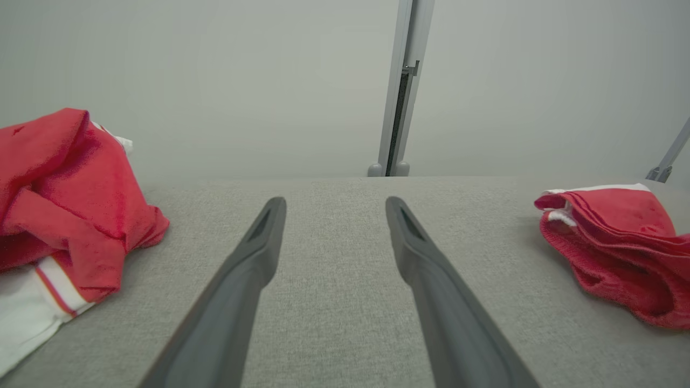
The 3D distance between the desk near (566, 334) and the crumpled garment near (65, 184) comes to 0.401 m.
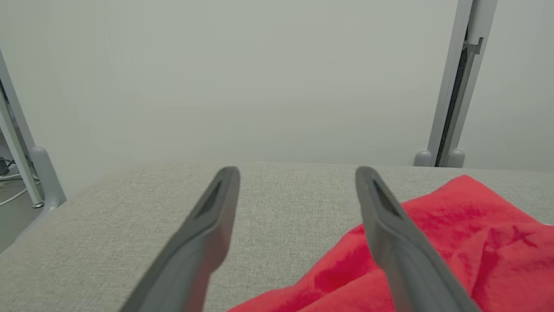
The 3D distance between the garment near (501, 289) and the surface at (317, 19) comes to 0.595 m.
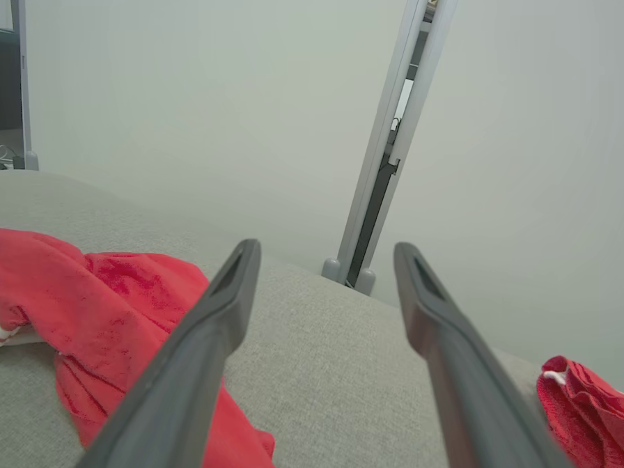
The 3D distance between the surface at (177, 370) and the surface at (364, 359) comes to 0.277 m.
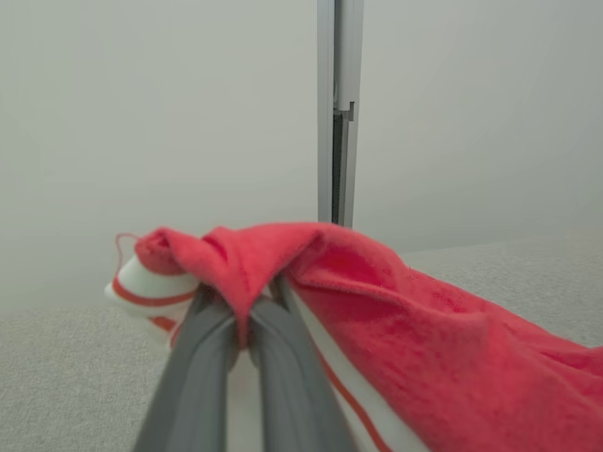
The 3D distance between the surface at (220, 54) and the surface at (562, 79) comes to 0.672 m.
